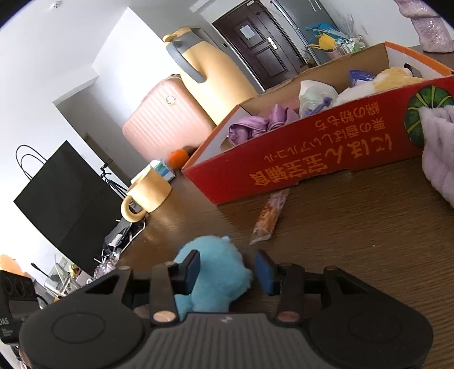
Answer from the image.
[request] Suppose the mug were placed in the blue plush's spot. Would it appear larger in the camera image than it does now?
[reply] yes
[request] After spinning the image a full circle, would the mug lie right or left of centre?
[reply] left
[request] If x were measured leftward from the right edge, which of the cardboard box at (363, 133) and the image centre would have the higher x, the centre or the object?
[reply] the centre
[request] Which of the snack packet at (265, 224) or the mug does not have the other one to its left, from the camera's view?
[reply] the mug
